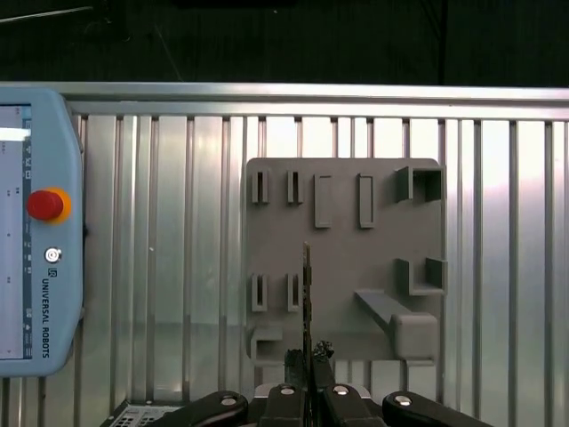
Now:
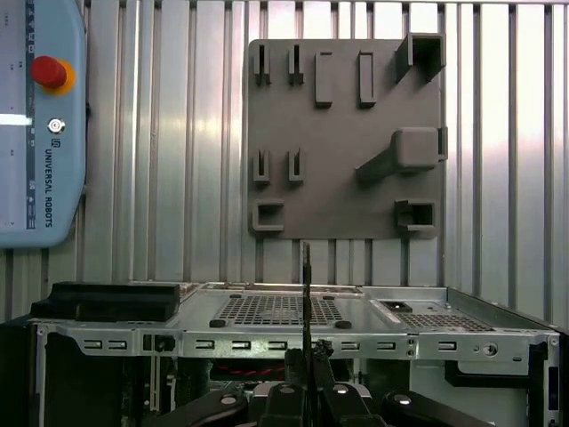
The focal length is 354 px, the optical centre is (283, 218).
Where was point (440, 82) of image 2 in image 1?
[441, 199]
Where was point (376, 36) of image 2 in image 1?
[376, 154]
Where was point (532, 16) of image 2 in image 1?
[532, 131]
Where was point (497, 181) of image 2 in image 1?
[497, 300]
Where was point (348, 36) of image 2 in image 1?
[348, 154]
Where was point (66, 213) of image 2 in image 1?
[63, 342]
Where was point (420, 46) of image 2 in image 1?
[420, 173]
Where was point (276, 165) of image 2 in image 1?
[274, 285]
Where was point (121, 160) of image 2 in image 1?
[118, 278]
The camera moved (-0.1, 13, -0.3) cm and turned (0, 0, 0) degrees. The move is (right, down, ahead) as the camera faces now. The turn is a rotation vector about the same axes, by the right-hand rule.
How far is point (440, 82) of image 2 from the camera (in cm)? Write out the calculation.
In image 1: (441, 199)
Lens distortion: small
Without the rotation = (441, 199) rotated by (0, 0, 0) degrees = (441, 199)
Shift in y = 199 − 82 = 117 px
Pixels from centre = 199 − 218 = -19 px
Depth = (focal length × move down − pixels from centre × move ahead) / shift = (354 × 13 − (-19) × (-0.3)) / 117 = (4602 − 5.7) / 117 = 4596.3 / 117 = 39.3 cm
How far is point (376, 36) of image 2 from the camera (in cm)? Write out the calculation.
In image 1: (376, 154)
Lens distortion: small
Without the rotation = (376, 154) rotated by (0, 0, 0) degrees = (376, 154)
Shift in y = 154 − 36 = 118 px
Pixels from centre = 154 − 218 = -64 px
Depth = (focal length × move down − pixels from centre × move ahead) / shift = (354 × 13 − (-64) × (-0.3)) / 118 = (4602 − 19.2) / 118 = 4582.8 / 118 = 38.8 cm
